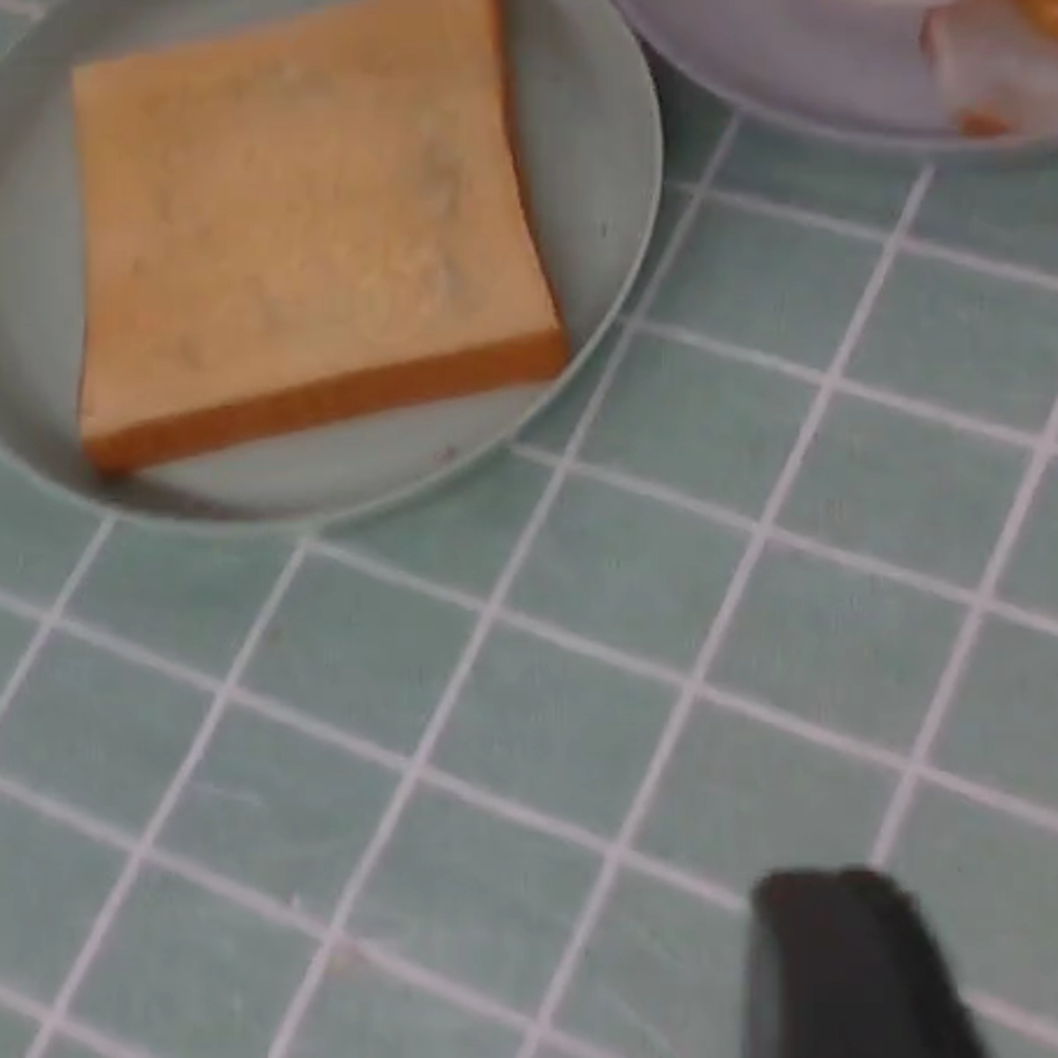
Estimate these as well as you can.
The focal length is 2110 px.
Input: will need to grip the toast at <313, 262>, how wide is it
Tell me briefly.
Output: It's about 105 mm across.
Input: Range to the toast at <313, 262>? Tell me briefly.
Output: Estimated at 491 mm.
